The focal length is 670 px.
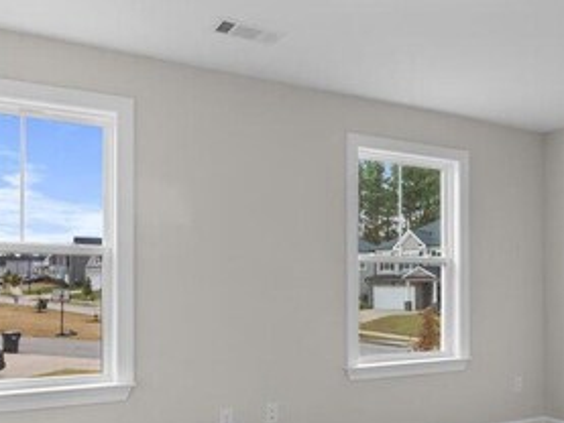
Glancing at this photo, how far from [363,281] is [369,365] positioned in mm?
596

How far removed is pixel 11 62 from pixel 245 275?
5.54 ft

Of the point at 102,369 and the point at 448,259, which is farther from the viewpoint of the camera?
the point at 448,259

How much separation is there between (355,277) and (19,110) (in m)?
2.23

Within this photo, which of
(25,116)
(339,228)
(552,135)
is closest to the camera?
(25,116)

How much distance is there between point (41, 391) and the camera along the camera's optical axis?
3.57 metres

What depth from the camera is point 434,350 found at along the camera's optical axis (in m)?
4.97

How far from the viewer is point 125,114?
3942 mm

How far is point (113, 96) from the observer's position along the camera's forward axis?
12.9 feet

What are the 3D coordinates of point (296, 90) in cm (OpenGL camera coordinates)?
(11, 77, -448)

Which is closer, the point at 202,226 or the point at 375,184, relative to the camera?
the point at 202,226

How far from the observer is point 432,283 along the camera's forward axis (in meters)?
5.03

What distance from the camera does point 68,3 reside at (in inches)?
133

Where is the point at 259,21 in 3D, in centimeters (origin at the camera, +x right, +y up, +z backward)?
(-9, 93, -349)

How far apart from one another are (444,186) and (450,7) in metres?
2.11

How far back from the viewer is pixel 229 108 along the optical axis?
425 cm

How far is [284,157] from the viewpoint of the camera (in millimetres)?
4377

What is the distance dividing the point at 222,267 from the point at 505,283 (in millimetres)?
2418

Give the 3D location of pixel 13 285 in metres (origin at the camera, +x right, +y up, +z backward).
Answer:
(-1.41, -0.41, -3.72)

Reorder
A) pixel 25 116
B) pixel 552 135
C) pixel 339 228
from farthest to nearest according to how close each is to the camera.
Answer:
pixel 552 135 → pixel 339 228 → pixel 25 116

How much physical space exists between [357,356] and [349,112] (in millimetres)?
1679

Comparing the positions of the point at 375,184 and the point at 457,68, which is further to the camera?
the point at 375,184

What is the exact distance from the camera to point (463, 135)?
5110 mm
